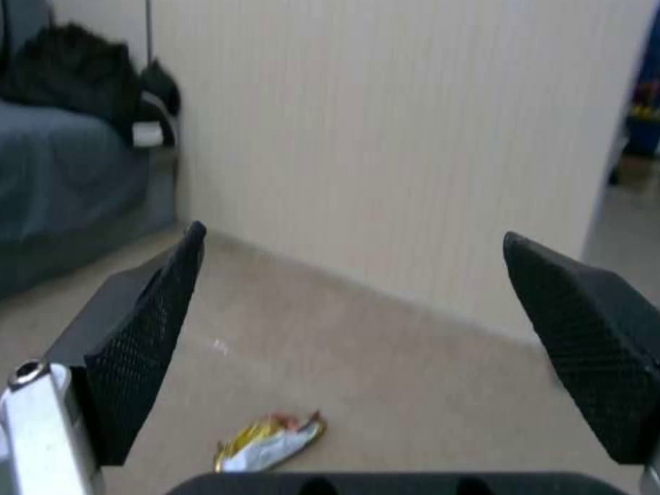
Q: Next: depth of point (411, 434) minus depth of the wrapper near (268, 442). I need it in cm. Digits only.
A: 8.9
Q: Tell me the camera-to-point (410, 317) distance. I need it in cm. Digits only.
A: 93.8
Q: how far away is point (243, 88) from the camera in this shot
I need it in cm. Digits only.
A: 106.2
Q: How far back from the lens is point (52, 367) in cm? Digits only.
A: 7.2
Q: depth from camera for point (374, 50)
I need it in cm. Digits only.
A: 91.1
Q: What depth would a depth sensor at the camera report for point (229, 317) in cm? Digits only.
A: 83.8
